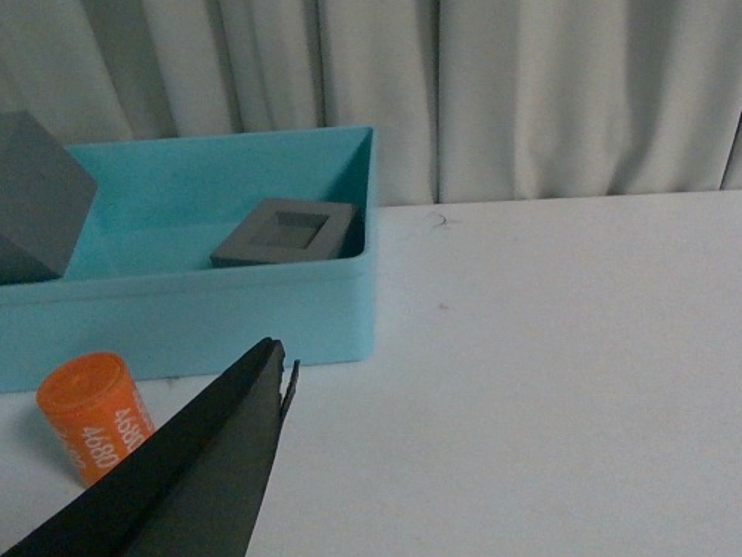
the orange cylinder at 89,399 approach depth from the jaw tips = 15 cm
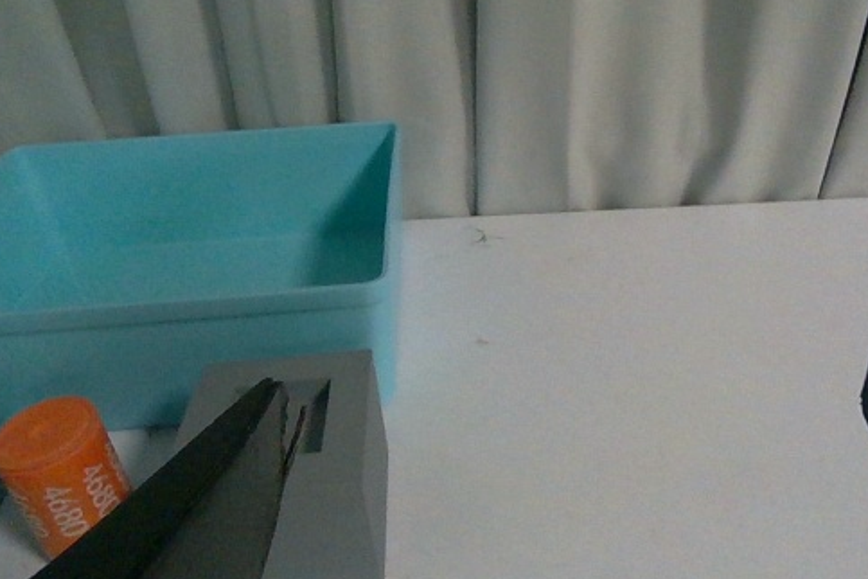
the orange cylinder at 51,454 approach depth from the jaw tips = 15 cm
